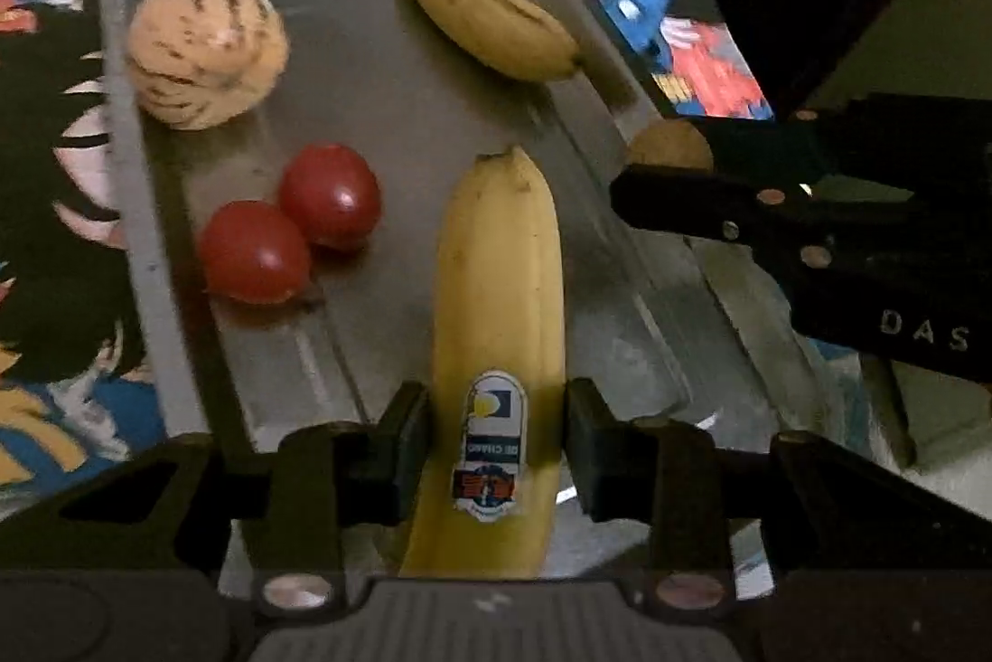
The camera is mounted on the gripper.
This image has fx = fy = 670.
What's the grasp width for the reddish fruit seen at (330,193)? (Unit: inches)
1.3
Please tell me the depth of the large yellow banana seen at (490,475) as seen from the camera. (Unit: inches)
5.3
